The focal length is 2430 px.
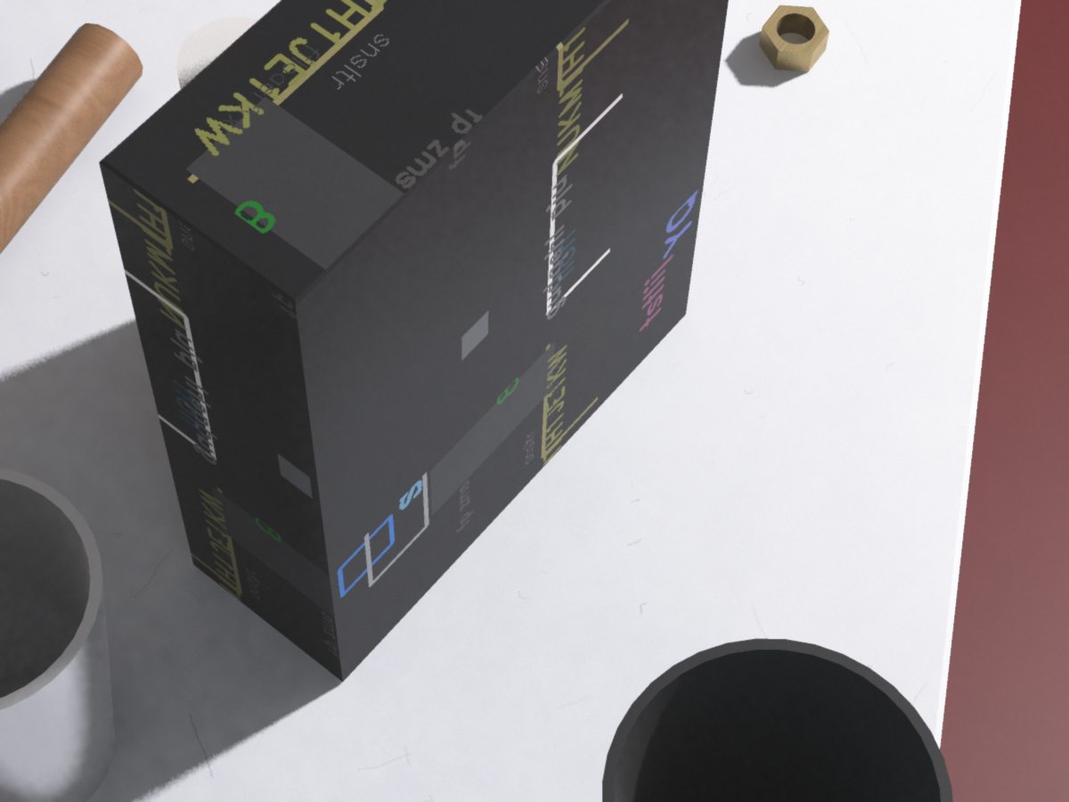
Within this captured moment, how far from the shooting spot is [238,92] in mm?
542

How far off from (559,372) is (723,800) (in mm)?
127

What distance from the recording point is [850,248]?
30.20 inches

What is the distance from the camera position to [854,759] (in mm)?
627

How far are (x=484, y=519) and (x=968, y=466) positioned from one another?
14.8 centimetres

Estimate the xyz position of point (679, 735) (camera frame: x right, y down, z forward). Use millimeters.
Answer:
(37, 86, 624)

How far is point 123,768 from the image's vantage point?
26.61 inches

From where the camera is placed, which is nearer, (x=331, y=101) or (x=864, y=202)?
(x=331, y=101)

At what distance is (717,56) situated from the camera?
0.639m

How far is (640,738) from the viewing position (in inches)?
23.77

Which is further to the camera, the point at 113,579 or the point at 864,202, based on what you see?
the point at 864,202

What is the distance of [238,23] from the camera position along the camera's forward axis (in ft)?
2.074

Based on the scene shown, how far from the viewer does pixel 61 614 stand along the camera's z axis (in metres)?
0.653

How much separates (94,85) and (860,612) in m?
0.290

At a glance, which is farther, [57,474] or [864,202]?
[864,202]

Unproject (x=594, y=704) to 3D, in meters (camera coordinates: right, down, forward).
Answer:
(0.017, 0.086, 0.688)

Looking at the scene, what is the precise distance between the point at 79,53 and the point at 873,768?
13.43 inches
